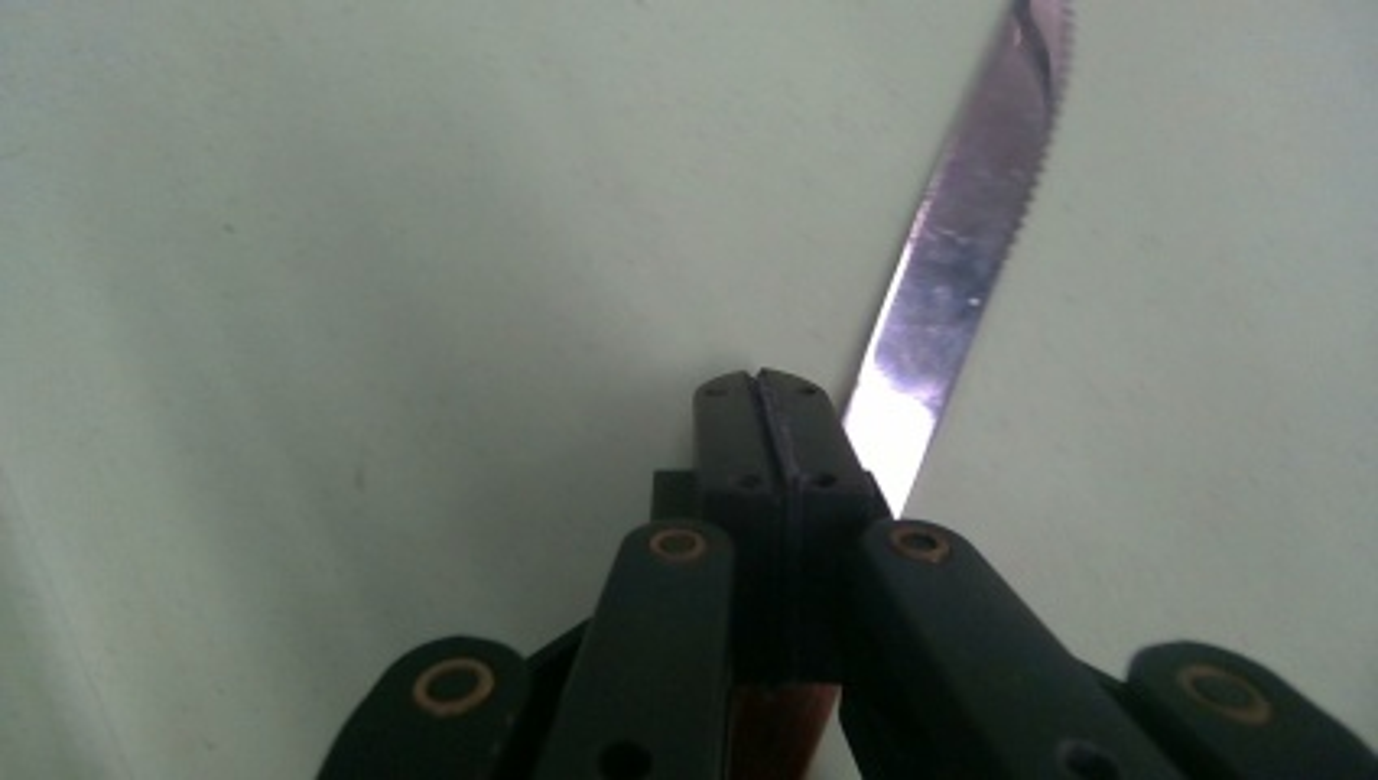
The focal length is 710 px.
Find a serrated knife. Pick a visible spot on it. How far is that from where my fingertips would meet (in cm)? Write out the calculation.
Where the fingertips would meet: pixel (743, 430), depth: about 11.2 cm
Serrated knife: pixel (957, 264), depth: about 11.3 cm
Ahead = object depth - fingertip depth = 11.3 - 11.2 = 0.1 cm
Right of the fingertips: about 3.4 cm
Down from the fingertips: about -2.6 cm
Straight-line distance = sqrt(ahead^2 + right^2 + down^2) = sqrt(0.1^2 + 3.4^2 + (-2.6)^2) = 4.3 cm
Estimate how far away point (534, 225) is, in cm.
11.6
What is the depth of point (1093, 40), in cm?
11.4
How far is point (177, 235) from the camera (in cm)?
11.7
